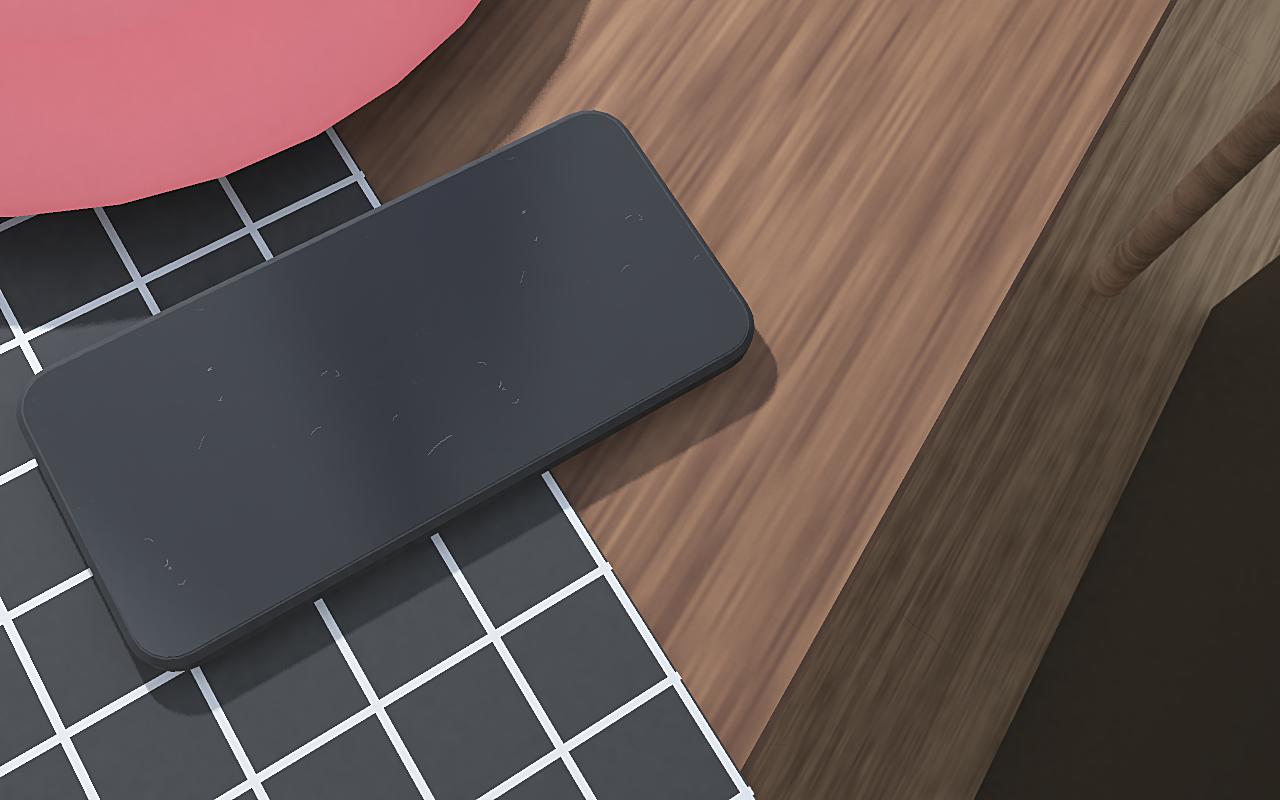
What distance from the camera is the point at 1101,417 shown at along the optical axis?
0.988 metres

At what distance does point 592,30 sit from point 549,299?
3.14 inches

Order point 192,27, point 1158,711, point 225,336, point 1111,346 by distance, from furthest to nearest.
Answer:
1. point 1111,346
2. point 1158,711
3. point 192,27
4. point 225,336

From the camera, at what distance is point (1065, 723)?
796 mm

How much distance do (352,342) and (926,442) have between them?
0.131 meters

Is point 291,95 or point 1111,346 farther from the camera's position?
point 1111,346

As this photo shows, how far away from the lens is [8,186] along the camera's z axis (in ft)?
0.899

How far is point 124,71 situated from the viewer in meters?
0.295

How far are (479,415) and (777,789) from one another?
26.14 inches

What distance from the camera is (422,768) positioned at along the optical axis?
25.8 centimetres

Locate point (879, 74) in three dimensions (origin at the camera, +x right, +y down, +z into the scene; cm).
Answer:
(6.1, -8.3, 32.6)

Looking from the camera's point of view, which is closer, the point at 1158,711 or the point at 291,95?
the point at 291,95

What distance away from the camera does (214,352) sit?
0.901 feet

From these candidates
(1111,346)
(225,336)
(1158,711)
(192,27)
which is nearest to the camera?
(225,336)

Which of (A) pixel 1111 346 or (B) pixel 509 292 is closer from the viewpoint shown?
(B) pixel 509 292

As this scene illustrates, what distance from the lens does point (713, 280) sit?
0.291 m

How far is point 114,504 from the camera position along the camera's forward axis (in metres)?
0.262

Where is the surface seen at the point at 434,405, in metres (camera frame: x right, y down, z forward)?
(-0.044, 0.001, 0.275)

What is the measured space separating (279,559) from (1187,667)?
55.6cm

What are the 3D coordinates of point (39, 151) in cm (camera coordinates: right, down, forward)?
(-13.1, -5.4, 28.0)

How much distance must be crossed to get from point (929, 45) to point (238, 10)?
0.172 metres

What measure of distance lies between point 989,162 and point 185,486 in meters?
0.205

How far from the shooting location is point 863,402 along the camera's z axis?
0.295m
